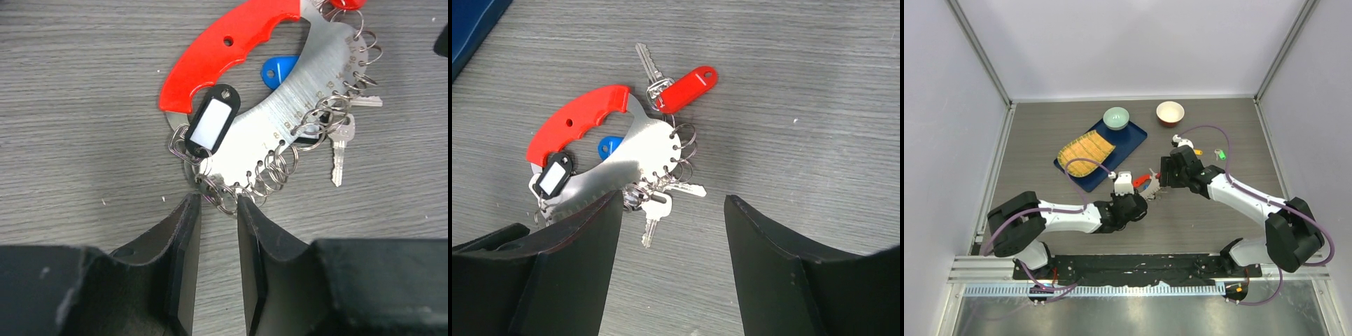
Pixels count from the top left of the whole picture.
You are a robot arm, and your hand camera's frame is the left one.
Input: How far is the silver plate at (309, 91) laterally from where the fingertips are (centimetres)? No need to be exact.
Output: right: 6cm
Input: Please report the distance between the lens and the blue tag at (279, 69). Use centimetres. No need to be exact.
Output: ~18cm
Input: Gripper fingertips — closer to the red handle at (231, 49) or the black tag at (212, 127)?
Output: the black tag
Input: What is the depth gap between the gripper fingertips and the silver plate at (309, 91), along the approach direction only (centimetres)? No need to be exact.
Output: ~7cm
Input: Relative to my gripper, is the blue tag at (279, 69) on the left or the right?
Output: right
